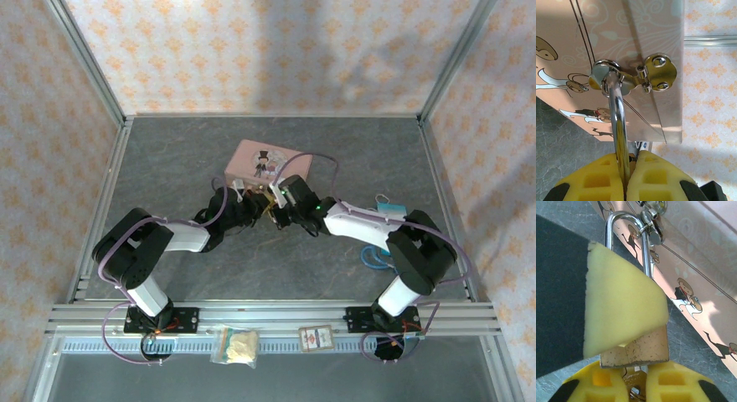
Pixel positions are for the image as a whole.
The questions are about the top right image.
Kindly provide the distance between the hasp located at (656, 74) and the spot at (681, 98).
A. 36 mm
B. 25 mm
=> B
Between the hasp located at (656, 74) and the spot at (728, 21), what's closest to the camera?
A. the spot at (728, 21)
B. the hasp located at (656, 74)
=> B
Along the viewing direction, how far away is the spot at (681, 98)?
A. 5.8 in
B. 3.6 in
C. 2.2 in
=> B
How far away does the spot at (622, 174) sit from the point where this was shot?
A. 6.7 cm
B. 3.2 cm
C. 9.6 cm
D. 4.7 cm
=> A
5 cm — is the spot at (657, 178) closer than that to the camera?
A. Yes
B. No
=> B
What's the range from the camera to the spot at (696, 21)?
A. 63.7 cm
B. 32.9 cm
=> A
